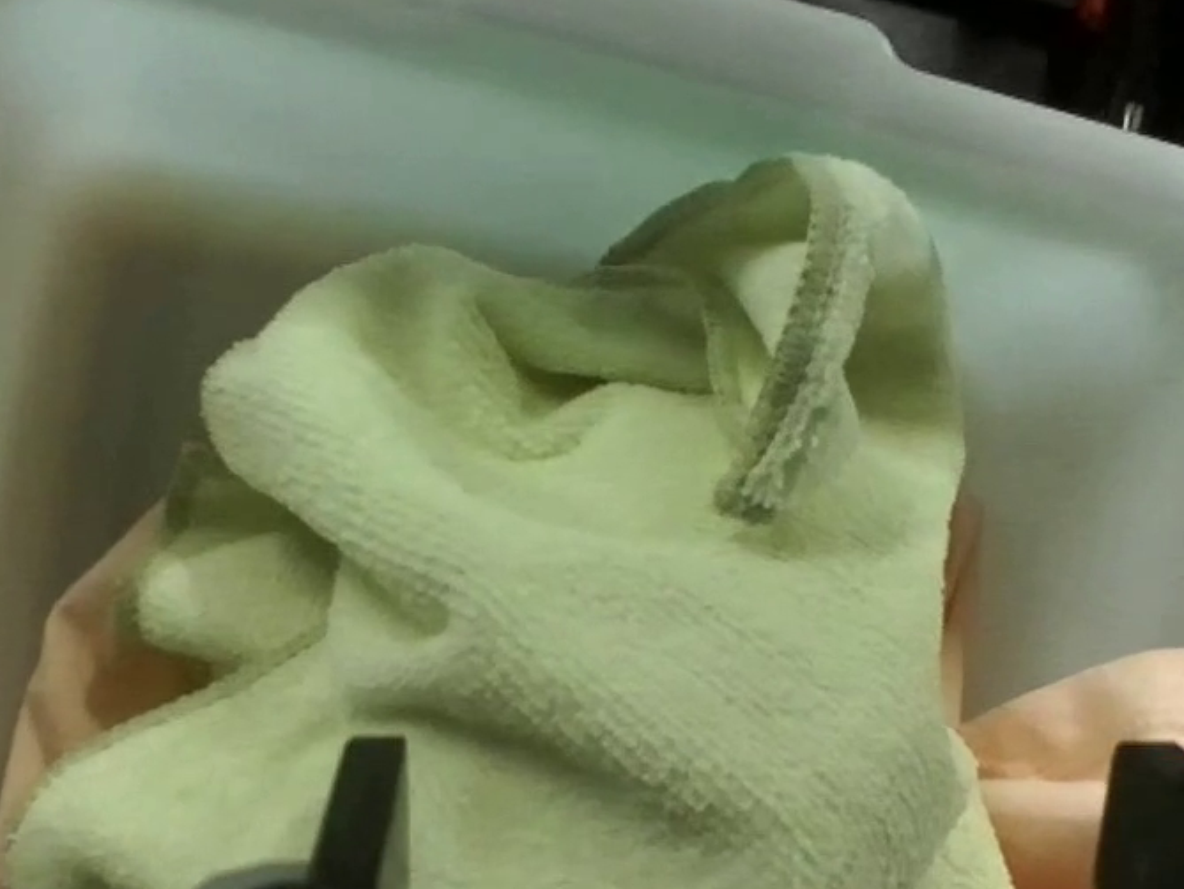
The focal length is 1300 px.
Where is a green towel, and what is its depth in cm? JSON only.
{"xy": [553, 549], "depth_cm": 21.0}
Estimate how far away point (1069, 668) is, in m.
0.28
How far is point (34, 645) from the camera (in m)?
0.30
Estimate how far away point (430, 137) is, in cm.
26.0
